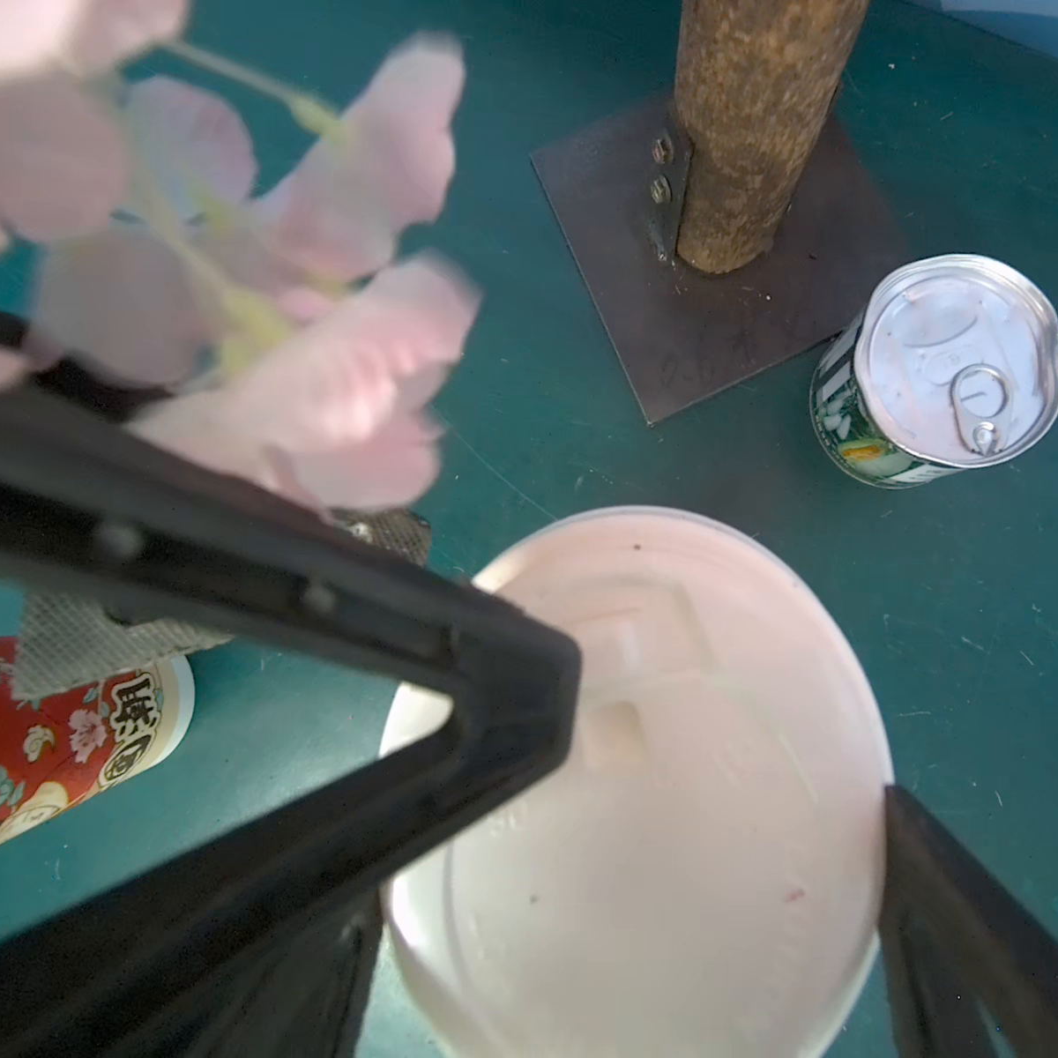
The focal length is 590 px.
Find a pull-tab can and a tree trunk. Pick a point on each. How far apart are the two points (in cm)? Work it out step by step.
Pull-tab can: at (943, 365), depth ≈ 21.7 cm
Tree trunk: at (757, 130), depth ≈ 19.2 cm
Gap across the image ≈ 9.9 cm
Depth gap = 21.7 - 19.2 = 2.5 cm
Straight-line distance = √(gap across the image² + depth gap²) = √(9.9² + 2.5²) = 10.2 cm
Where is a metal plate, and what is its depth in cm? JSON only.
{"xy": [741, 303], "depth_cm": 28.4}
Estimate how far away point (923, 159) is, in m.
0.289
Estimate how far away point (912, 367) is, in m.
0.217
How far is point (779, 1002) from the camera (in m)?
0.085
